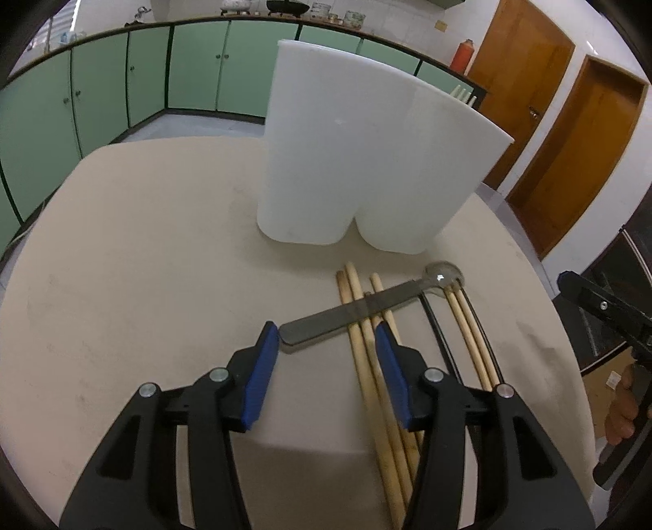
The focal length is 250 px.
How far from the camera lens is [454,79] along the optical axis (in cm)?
103.0

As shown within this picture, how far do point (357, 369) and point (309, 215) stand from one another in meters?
0.095

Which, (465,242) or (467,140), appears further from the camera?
(465,242)

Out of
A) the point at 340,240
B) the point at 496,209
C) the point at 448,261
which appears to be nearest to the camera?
the point at 340,240

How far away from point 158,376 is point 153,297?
4.5cm

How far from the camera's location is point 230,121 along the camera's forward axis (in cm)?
138.0

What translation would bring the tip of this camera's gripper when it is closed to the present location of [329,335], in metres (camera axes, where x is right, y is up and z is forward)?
(0.001, -0.001, 0.000)

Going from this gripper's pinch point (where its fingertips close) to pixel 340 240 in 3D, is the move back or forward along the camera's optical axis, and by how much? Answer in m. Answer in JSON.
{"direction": "forward", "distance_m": 0.048}

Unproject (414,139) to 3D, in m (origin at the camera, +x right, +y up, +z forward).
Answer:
(0.047, 0.070, 0.117)

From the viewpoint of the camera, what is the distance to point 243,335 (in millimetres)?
117

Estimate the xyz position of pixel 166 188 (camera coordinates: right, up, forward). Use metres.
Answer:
(-0.132, 0.064, 0.166)

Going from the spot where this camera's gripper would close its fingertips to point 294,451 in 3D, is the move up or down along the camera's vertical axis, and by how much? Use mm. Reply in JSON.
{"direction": "down", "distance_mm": 46}

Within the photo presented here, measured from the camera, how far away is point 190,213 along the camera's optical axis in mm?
157

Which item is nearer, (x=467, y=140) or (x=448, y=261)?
(x=467, y=140)

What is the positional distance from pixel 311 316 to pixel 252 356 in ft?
0.166

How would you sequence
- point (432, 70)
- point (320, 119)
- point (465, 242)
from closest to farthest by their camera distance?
point (320, 119)
point (465, 242)
point (432, 70)

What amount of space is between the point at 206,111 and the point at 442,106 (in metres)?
1.853

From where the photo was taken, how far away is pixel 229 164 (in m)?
0.205

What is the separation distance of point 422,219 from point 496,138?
0.081 meters

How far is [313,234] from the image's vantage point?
6.54 inches

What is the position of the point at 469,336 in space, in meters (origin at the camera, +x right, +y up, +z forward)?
(0.101, -0.049, 0.154)

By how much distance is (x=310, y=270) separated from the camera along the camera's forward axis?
15.5cm

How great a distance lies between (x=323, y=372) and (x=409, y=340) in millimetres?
57

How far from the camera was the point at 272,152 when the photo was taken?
4.90 inches

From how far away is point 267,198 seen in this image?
0.147 m

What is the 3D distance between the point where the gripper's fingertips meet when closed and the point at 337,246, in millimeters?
67
